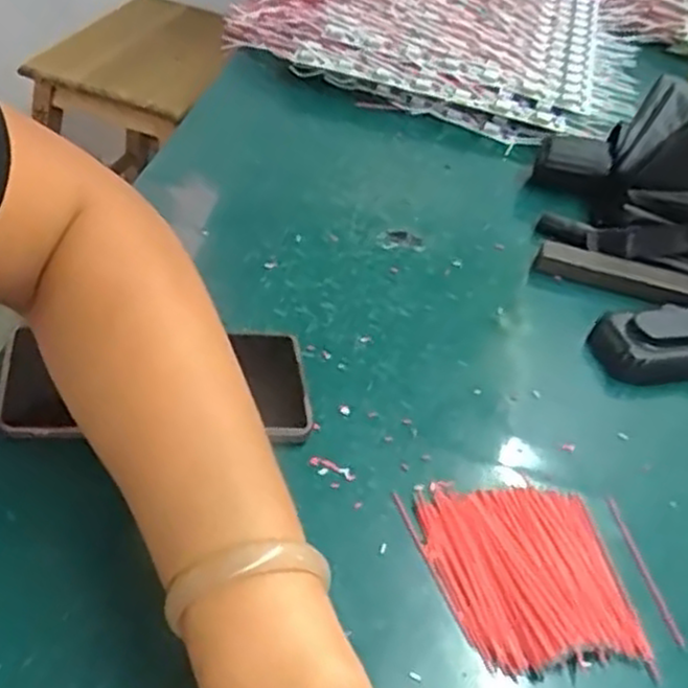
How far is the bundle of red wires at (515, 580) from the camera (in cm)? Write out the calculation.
Edge pixels: (415, 496), (653, 667)
Physical size ≈ 14.0 cm
Apparent size = sqrt((653 - 415)^2 + (667 - 496)^2) = 293 px
Focal length ≈ 770 px
Distance from the camera = focal length * physical size / apparent size = 770 * 14.0 / 293 = 36.8 cm
